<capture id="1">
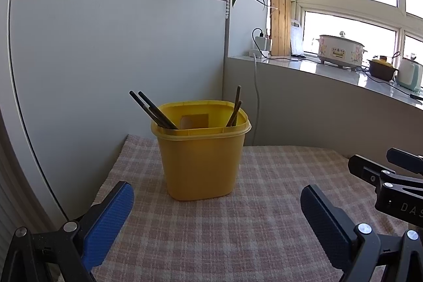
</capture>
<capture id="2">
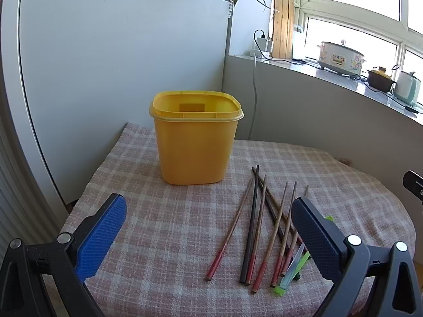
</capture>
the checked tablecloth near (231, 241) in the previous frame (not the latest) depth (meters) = 0.256
